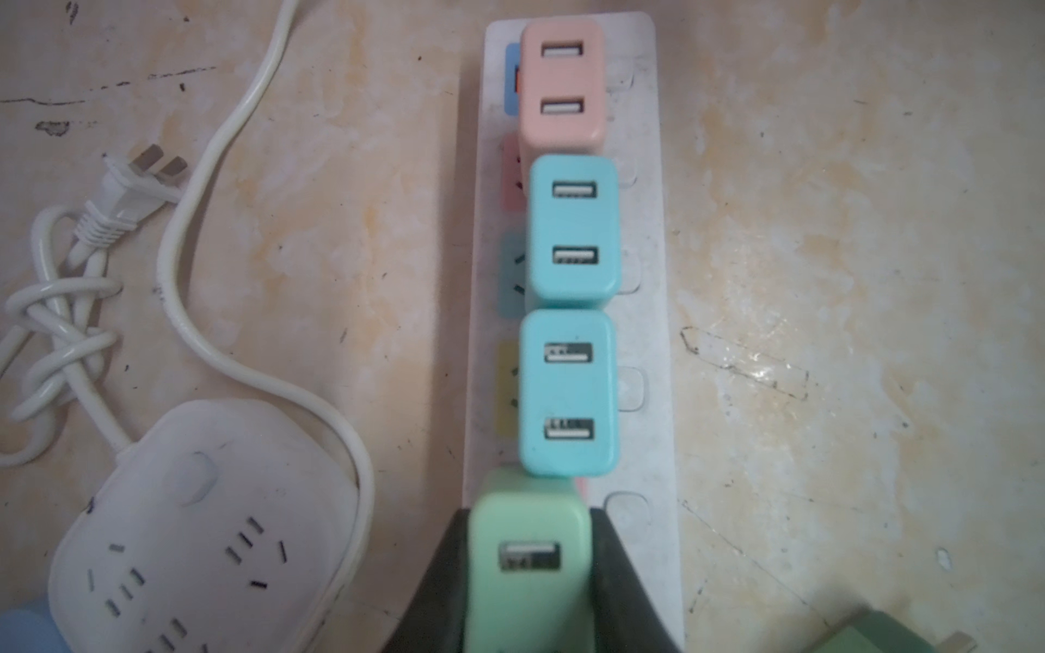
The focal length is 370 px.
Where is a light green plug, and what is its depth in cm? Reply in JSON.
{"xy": [528, 520], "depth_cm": 7.5}
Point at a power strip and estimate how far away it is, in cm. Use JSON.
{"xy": [633, 491], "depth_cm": 13.1}
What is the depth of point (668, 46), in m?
0.194
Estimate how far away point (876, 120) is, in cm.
17.9
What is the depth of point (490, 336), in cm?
14.4
